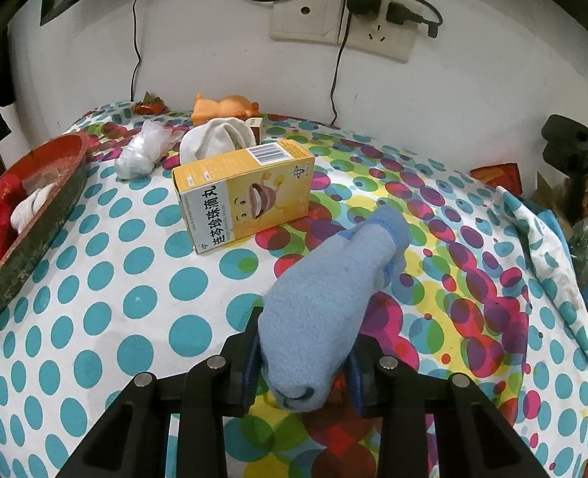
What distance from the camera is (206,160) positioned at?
140mm

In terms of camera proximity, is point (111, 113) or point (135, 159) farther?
point (111, 113)

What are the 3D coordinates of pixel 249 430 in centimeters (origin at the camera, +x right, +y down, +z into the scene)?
(-2.1, 8.7, 8.8)

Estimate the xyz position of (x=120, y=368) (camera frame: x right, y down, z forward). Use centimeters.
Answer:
(-9.6, 6.9, 9.7)

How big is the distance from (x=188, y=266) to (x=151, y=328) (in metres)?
0.047

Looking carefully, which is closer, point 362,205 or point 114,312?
point 114,312

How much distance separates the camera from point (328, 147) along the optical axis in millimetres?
266

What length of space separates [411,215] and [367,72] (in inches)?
7.34

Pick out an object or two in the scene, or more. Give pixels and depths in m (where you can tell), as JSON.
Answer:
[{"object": "rolled light-blue sock", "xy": [334, 284], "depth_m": 0.086}, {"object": "black stand", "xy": [572, 156]}, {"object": "white sock", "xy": [217, 141], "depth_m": 0.168}, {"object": "orange toy", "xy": [225, 107], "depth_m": 0.247}, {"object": "clear plastic wad", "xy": [140, 151]}]

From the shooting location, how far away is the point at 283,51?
0.820ft

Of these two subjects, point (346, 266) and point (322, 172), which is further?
point (322, 172)

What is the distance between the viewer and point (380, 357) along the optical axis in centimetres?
7.6

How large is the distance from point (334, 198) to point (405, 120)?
172 mm

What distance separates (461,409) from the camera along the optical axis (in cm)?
4.6

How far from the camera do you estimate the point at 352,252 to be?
0.094m

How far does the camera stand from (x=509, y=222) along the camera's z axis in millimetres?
200

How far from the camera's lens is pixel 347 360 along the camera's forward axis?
82 mm

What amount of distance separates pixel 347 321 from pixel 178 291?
104mm
